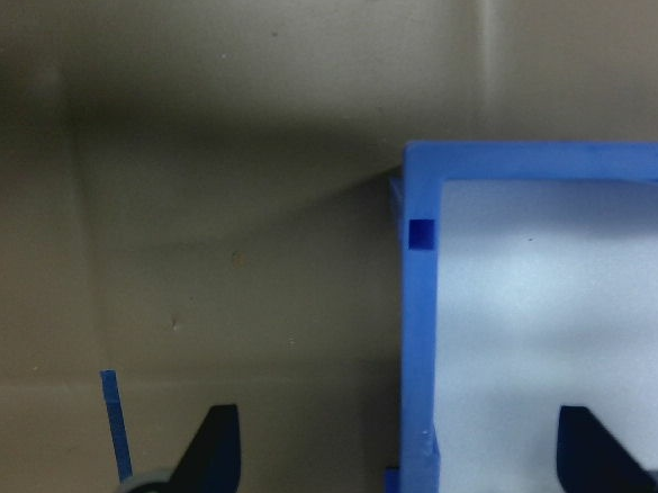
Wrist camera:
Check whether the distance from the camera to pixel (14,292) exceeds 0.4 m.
no
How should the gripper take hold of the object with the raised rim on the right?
Close the fingers on either side of one rim wall and lift gently, keeping it level.
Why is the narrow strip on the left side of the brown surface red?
It isn't red; the narrow strip there is blue.
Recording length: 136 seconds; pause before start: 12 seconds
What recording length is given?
136 seconds
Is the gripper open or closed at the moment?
Open
